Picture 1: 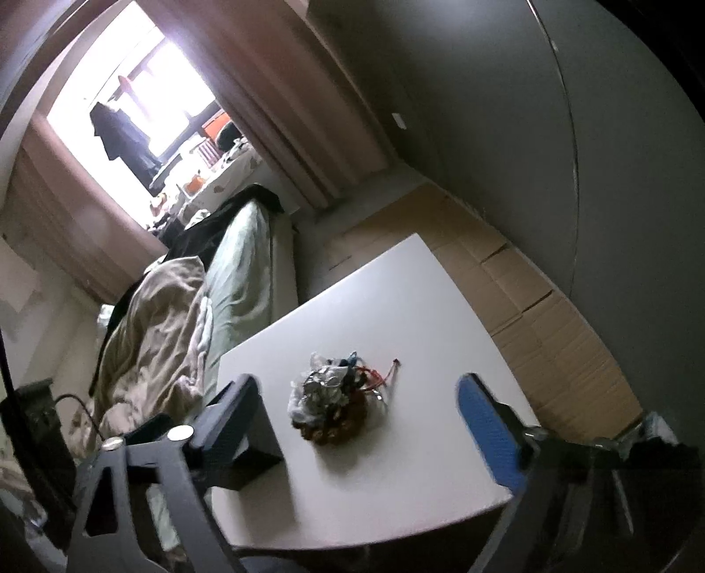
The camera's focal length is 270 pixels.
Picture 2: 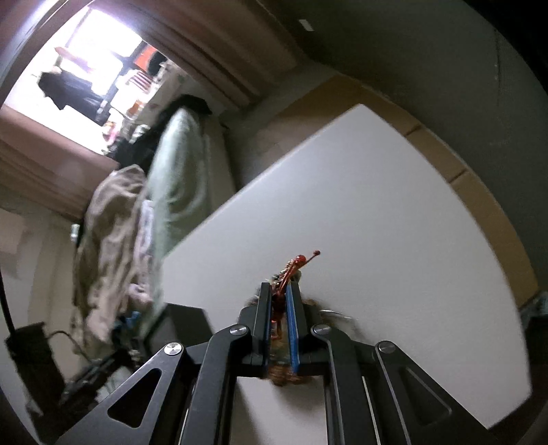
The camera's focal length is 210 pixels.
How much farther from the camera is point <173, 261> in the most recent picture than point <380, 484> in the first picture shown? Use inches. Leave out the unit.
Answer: 5.2
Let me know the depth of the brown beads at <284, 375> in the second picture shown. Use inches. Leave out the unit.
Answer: 5.7
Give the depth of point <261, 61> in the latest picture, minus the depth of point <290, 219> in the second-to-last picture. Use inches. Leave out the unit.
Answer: -23.8
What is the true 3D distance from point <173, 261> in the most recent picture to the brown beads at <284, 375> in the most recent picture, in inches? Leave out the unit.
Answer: 11.4
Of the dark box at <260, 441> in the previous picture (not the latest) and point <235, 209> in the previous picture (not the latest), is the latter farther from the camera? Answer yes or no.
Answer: Yes.
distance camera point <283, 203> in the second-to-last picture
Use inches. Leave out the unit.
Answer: 65.5
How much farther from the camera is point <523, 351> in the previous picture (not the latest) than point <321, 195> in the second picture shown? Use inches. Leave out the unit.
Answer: 15.8
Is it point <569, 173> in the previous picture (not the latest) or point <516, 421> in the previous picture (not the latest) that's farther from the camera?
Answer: point <569, 173> in the previous picture (not the latest)
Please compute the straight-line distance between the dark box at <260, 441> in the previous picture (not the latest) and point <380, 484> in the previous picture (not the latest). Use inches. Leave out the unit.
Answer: 5.9
